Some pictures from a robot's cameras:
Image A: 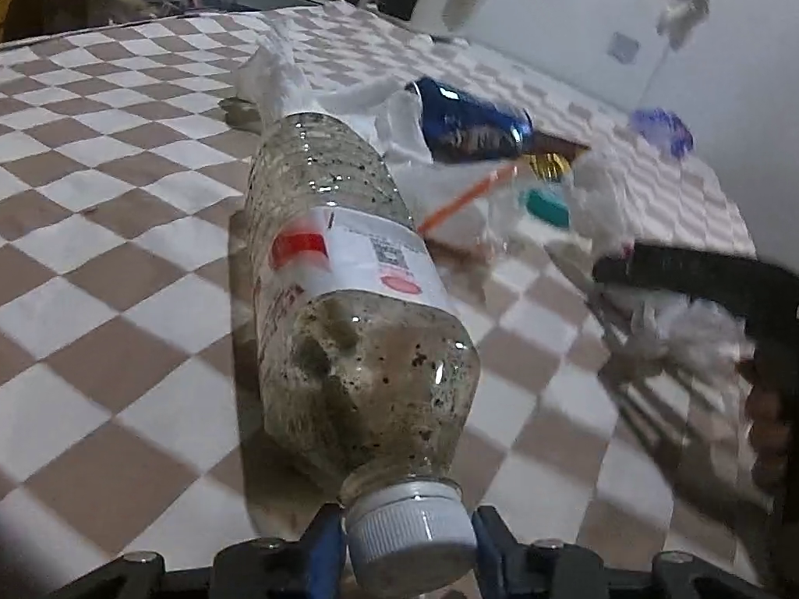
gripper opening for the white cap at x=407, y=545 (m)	0.03
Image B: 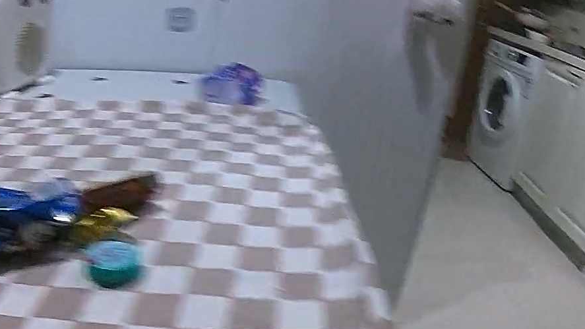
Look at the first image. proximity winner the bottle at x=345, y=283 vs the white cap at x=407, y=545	white cap
